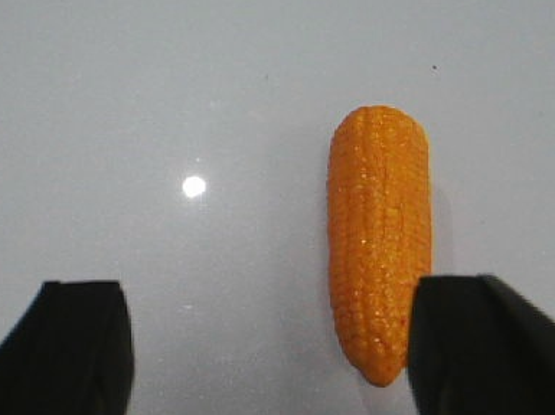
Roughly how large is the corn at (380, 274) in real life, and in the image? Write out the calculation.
True span ~ 13.0 cm
Opposite edges: (376, 107), (383, 385)
Span in pixels = sqrt((383 - 376)**2 + (385 - 107)**2) = 278 px
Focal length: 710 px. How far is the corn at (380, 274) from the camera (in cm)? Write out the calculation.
Depth = focal length * true span / span in pixels = 710 * 13.0 / 278 = 33.2 cm
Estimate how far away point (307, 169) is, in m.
0.389
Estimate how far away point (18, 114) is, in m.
0.439
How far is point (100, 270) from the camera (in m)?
0.371
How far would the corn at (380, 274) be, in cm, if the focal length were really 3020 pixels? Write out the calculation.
Depth = focal length * true span / span in pixels = 3020 * 13.0 / 278 = 141.2 cm
